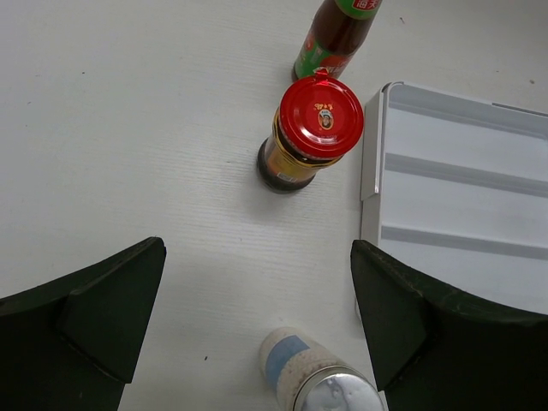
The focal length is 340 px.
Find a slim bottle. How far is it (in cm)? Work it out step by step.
Location: (341, 25)
Edges: (310, 28), (358, 48)
Apparent size = sqrt((358 - 310)**2 + (48 - 28)**2) = 52 px
True size ~ 4.9 cm
Depth = focal length * true size / apparent size = 340 * 4.9 / 52 = 32.0 cm
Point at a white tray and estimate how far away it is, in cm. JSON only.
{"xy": [455, 175], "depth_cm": 40.9}
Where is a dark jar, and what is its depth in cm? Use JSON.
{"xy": [318, 119], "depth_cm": 24.8}
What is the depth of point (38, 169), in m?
0.335
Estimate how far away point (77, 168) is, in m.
0.342
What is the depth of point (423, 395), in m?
0.080
